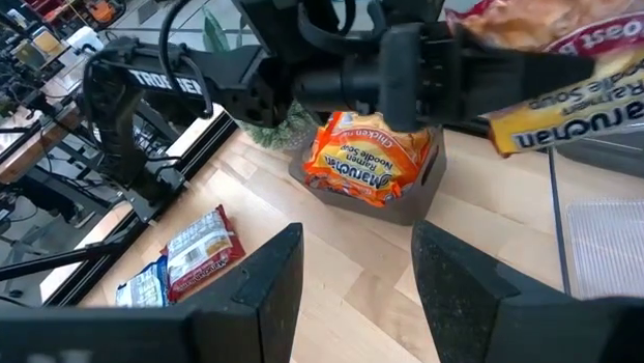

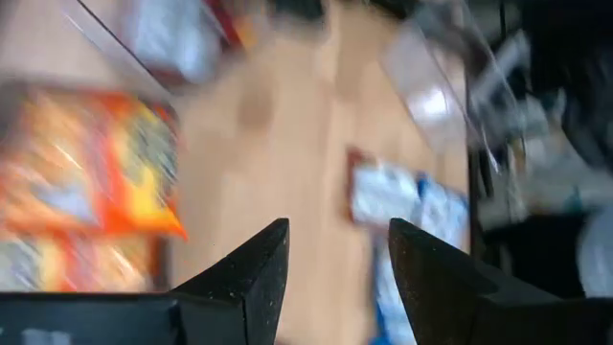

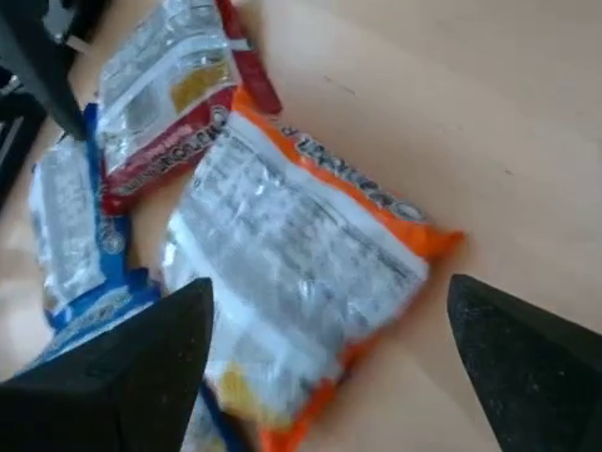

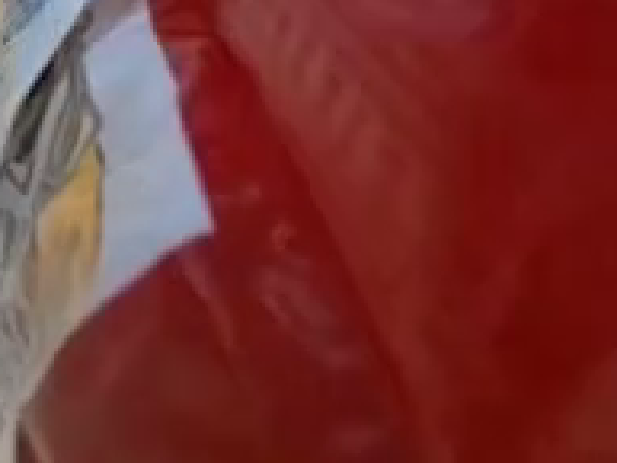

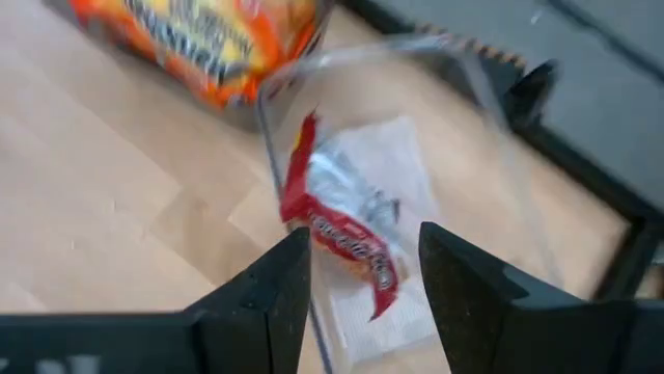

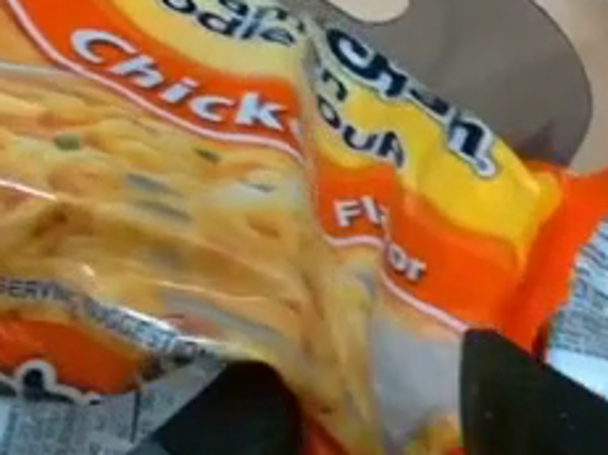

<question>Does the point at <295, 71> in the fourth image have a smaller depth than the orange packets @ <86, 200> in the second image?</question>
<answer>Yep</answer>
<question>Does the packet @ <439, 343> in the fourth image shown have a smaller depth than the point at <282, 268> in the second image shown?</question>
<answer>Yep</answer>
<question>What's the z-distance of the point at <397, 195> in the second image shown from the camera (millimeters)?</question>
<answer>461</answer>
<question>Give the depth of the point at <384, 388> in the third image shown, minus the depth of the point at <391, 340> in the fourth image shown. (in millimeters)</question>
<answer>93</answer>
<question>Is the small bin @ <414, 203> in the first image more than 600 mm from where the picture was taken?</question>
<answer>Nope</answer>
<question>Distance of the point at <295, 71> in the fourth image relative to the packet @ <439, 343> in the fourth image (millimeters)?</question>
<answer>24</answer>
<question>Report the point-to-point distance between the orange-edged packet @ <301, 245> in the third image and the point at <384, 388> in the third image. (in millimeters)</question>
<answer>64</answer>
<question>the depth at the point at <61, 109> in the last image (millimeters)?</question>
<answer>104</answer>
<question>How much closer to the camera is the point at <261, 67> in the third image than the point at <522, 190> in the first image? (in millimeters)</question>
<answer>159</answer>
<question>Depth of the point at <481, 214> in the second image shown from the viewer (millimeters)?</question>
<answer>607</answer>
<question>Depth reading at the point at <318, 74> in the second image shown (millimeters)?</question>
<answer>479</answer>
